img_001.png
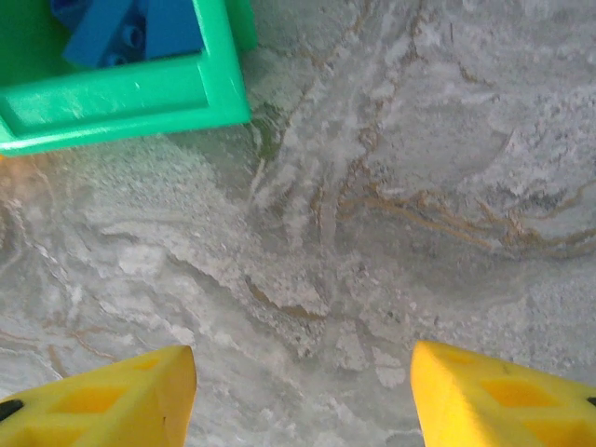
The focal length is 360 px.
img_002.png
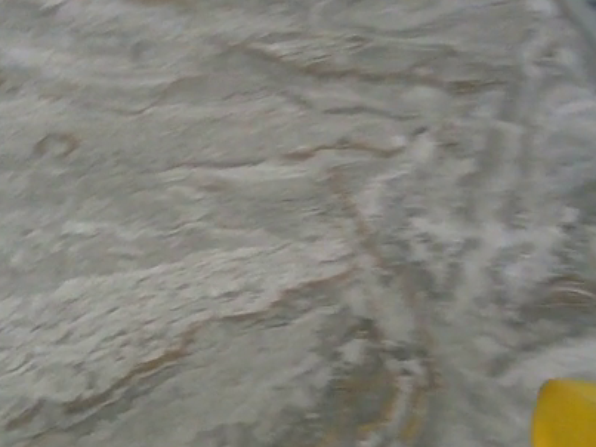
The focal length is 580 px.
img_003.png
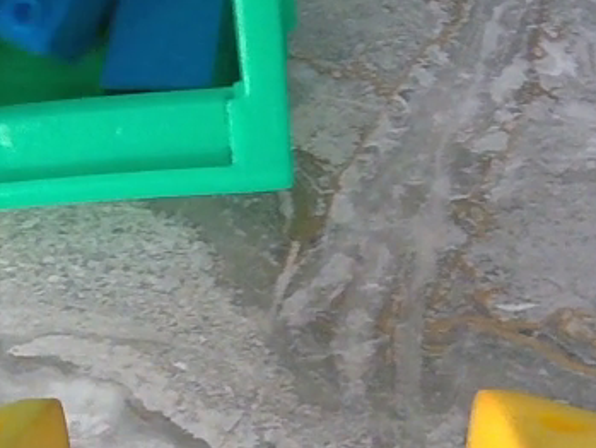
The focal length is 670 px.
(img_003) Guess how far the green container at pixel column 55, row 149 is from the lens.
6.7 inches
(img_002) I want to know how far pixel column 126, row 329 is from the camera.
6.4 inches
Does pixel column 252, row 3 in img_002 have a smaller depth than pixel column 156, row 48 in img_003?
no
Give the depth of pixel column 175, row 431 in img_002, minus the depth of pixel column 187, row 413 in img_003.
-1.5 inches
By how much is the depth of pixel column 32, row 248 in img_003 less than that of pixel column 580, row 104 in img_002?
1.6 inches
